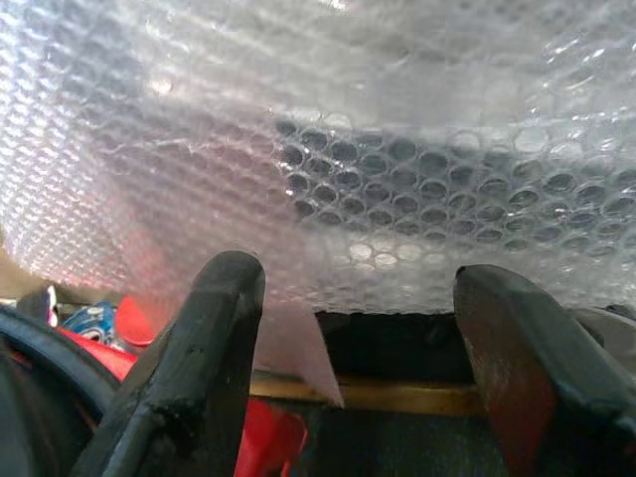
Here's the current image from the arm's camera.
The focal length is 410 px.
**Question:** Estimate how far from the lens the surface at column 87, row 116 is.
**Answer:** roughly 14.1 centimetres

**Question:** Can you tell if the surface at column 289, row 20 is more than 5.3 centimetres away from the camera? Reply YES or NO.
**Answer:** YES

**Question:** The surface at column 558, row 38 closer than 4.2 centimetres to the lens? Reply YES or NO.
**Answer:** NO

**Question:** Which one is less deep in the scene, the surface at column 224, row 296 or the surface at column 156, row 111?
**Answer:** the surface at column 224, row 296

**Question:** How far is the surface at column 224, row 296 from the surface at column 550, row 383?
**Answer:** roughly 5.4 centimetres

